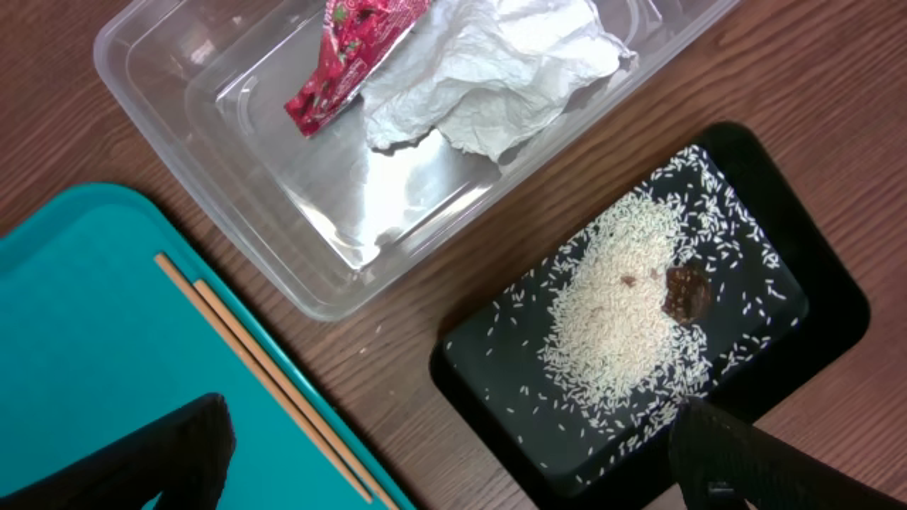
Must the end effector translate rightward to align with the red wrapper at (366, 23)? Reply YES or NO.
NO
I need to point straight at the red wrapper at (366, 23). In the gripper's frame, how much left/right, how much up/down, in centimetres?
left: 5.3, up: 8.3
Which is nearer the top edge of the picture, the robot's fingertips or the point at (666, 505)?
the robot's fingertips
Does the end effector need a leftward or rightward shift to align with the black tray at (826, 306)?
right
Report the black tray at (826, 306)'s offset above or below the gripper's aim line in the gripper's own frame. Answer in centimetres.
down: 10.9
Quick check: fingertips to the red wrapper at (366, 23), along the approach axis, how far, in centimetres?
24.6
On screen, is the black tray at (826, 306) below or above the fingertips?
above
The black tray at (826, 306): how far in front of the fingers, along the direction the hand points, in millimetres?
227
